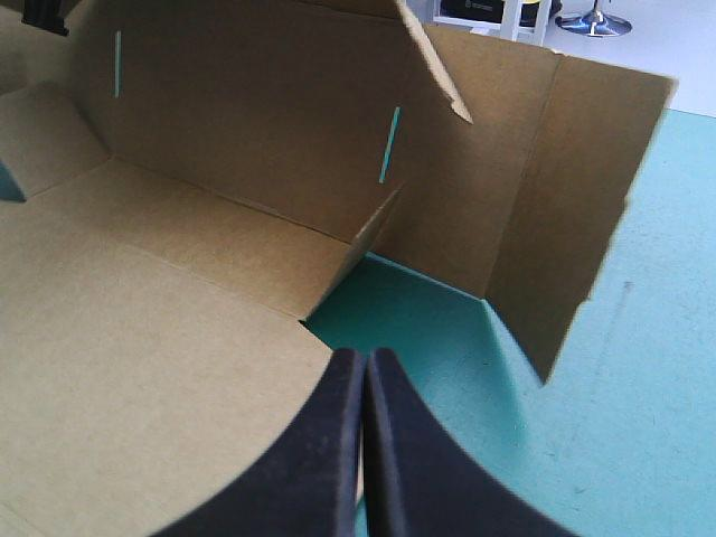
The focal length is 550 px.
<question>Please report the distance between the lens and the panel at pixel (582, 190). Use cm.</question>
<answer>Close to 28.6 cm.</answer>
<question>how far the panel at pixel (582, 190) from the back wall at pixel (225, 112)
Use cm.</question>
<answer>Looks like 28.0 cm.</answer>
<question>Camera-to-back wall at pixel (225, 112) range in cm?</question>
<answer>44.1 cm or so.</answer>
<question>Farther one, the spot at pixel (49, 507) or the spot at pixel (220, 368)?</question>
<answer>I think the spot at pixel (220, 368).</answer>
